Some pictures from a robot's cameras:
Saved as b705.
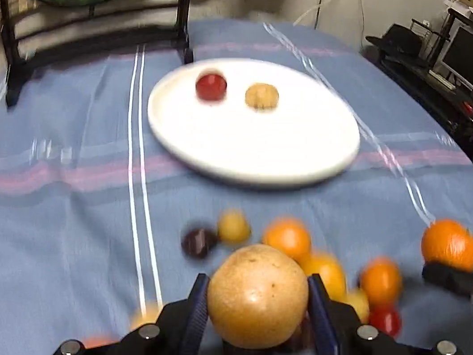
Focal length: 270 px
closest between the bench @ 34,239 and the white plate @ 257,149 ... the bench
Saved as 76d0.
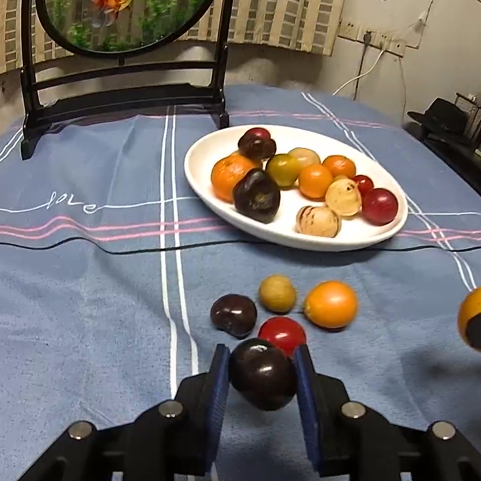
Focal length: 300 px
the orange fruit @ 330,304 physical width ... 0.041 metres
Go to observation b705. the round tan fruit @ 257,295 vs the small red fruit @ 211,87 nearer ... the round tan fruit
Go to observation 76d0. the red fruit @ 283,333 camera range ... 0.188 metres
